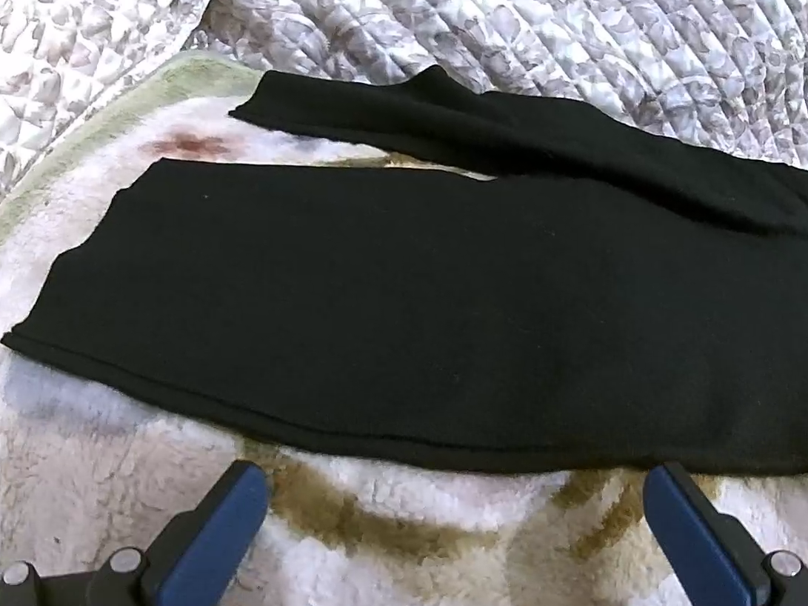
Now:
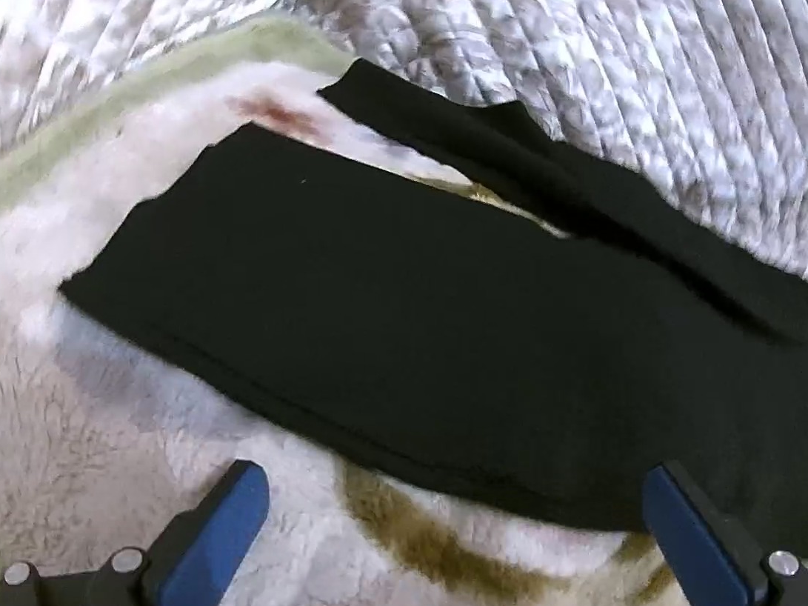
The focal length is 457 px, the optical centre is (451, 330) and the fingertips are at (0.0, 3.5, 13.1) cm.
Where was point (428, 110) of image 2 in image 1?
[343, 99]
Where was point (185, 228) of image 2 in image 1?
[99, 266]
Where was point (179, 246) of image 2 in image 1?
[94, 282]
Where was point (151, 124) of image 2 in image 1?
[73, 187]
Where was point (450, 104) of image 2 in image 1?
[370, 88]
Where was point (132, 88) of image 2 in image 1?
[59, 160]
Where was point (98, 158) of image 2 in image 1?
[32, 230]
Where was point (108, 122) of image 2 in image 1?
[37, 197]
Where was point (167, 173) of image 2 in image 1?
[87, 226]
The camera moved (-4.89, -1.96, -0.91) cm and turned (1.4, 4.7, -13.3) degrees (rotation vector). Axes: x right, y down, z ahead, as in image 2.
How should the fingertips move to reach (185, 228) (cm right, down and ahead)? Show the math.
Match in image 1: (99, 266)
Lens distortion: too large to triangulate
Depth ~ 14.3 cm
Right of the camera ~ -9.7 cm
Down from the camera ~ -3.7 cm
Offset = (right, down, depth) - fingertips = (-9.7, -3.7, 14.3) - (0.0, 3.5, 13.1) = (-9.7, -7.2, 1.2) cm
If I closed now, would that point be between the fingertips? no
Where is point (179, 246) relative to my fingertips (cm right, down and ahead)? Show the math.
Match in image 1: (94, 282)
Lens distortion: too large to triangulate
Depth ~ 13.7 cm
Right of the camera ~ -9.5 cm
Down from the camera ~ -2.9 cm
Offset = (right, down, depth) - fingertips = (-9.5, -2.9, 13.7) - (0.0, 3.5, 13.1) = (-9.5, -6.4, 0.6) cm
If I closed now, would that point be between the fingertips? no
